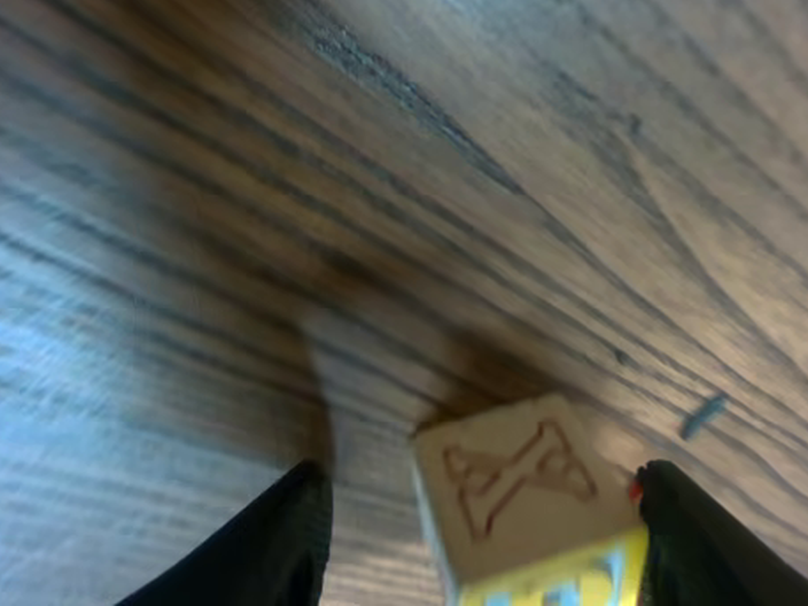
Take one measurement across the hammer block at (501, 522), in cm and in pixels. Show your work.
Real size ≈ 2.9 cm
Edge pixels: (430, 540), (626, 491)
Apparent size = √((626 − 430)² + (540 − 491)²) = 202 px
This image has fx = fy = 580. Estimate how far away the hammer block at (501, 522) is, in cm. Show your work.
Depth = focal length × real size ÷ apparent size = 580 × 2.9 ÷ 202 = 8.3 cm
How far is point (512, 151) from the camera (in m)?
0.079
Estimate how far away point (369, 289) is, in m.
0.083
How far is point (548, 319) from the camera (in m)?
0.097
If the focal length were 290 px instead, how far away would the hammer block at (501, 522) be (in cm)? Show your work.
Depth = focal length × real size ÷ apparent size = 290 × 2.9 ÷ 202 = 4.2 cm
